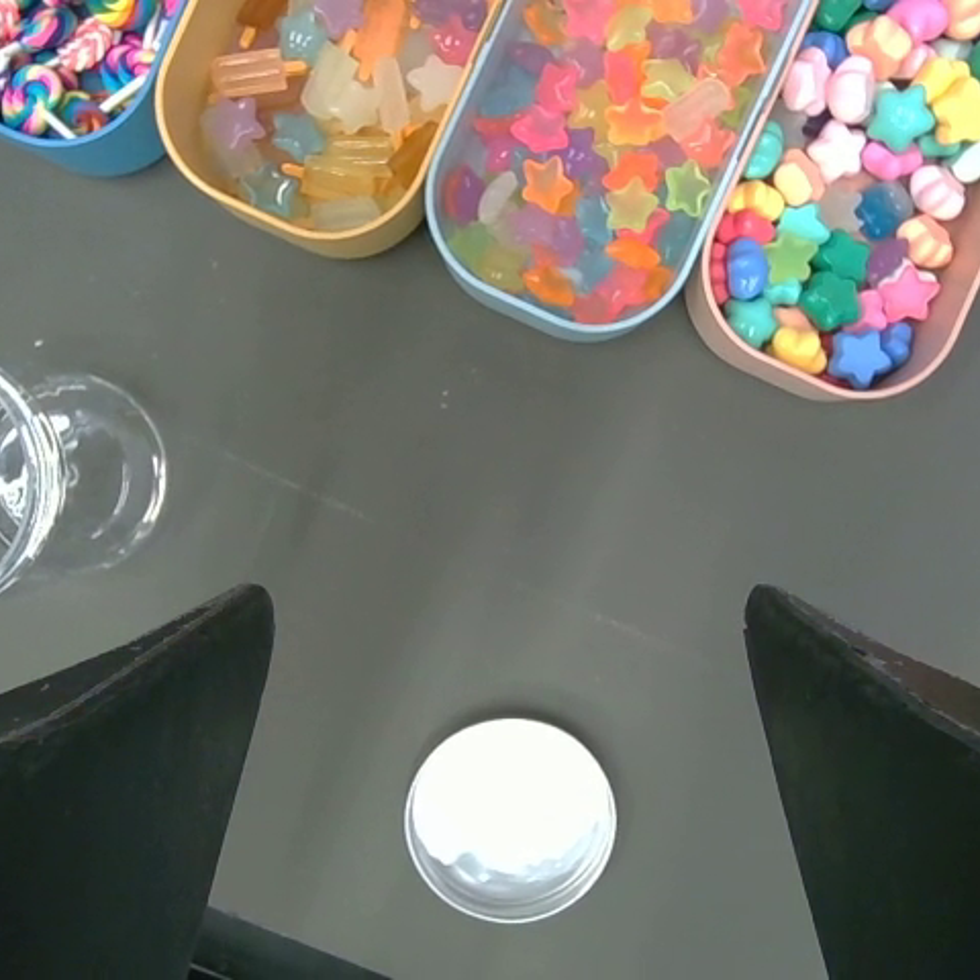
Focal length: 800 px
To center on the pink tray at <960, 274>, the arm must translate right.
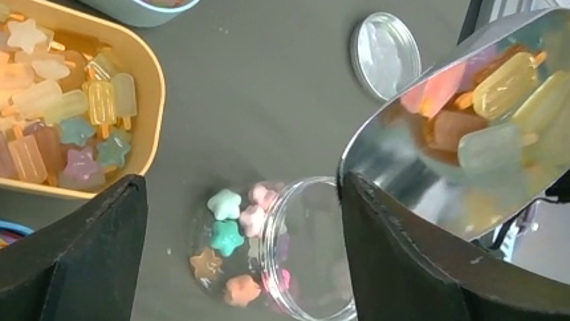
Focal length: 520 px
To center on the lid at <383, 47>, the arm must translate right.
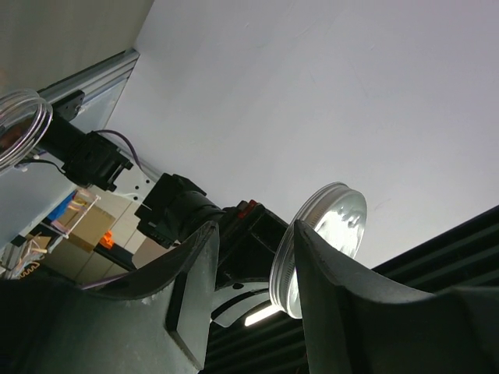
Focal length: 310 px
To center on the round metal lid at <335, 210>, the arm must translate right.
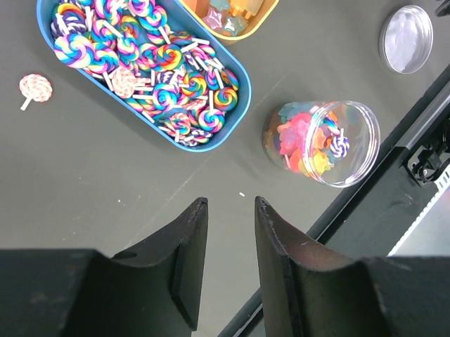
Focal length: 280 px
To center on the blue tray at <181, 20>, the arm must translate left.
